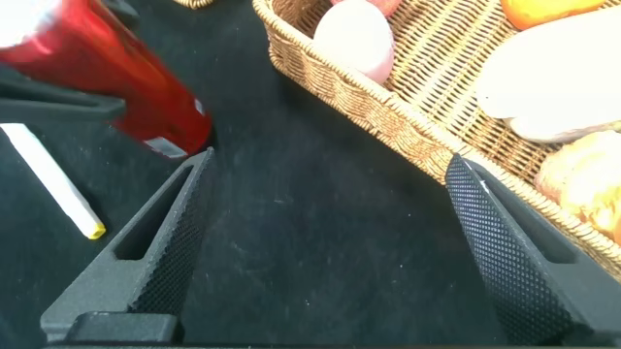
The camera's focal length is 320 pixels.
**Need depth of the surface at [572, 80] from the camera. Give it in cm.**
Somewhere near 20.3 cm.

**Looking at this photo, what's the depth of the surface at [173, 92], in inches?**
About 8.2 in.

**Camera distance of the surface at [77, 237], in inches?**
I'd say 10.5 in.

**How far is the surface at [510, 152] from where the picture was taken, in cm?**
25.2 cm.

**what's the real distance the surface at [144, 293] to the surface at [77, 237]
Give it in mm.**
I'd say 255 mm.

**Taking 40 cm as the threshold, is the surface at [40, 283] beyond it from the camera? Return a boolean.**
false

